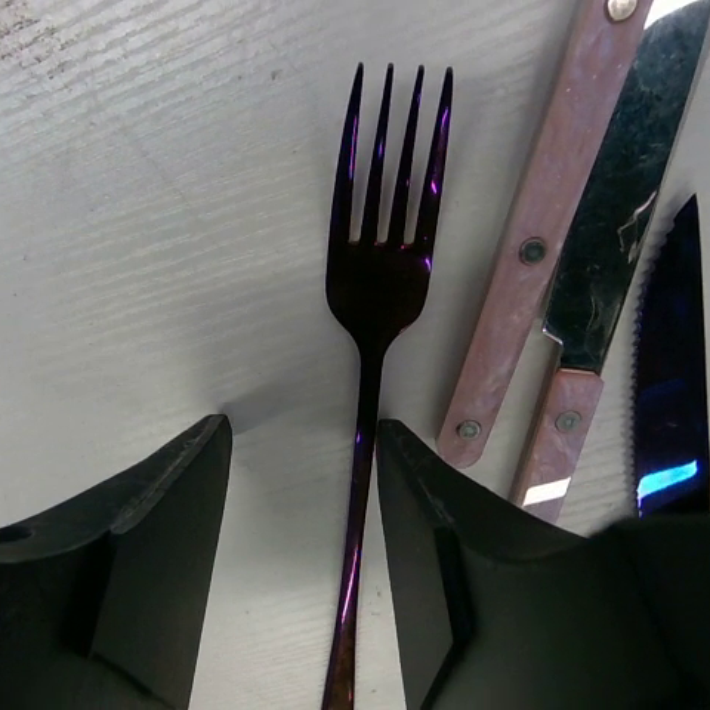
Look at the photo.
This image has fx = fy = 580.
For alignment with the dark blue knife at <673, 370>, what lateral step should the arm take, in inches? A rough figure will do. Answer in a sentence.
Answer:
The left/right gap between the gripper fingers and the dark blue knife at <673, 370> measures 4 inches to the right.
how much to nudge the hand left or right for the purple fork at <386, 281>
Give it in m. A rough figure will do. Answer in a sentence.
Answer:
Measured left/right from the fingertips, the purple fork at <386, 281> sits 0.02 meters to the right.
